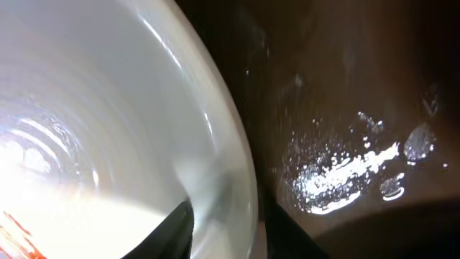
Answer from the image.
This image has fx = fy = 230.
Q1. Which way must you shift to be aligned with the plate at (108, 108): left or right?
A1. Should be left.

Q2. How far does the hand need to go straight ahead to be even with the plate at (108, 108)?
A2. Roughly 0.7 centimeters ahead of the tips.

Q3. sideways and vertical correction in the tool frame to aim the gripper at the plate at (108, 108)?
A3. Move 4.3 centimeters to the left and 4.3 centimeters up.

